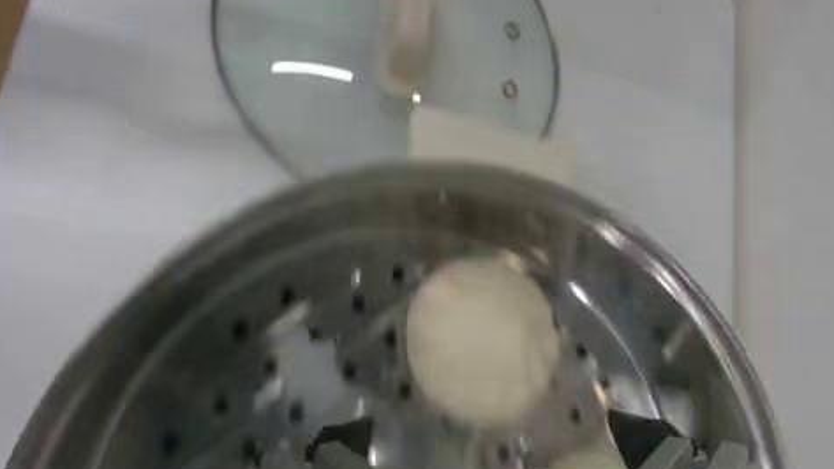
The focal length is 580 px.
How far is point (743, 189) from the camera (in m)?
0.557
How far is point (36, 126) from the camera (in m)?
0.387
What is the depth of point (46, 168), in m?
0.384
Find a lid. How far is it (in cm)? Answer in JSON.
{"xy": [355, 37], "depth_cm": 46.6}
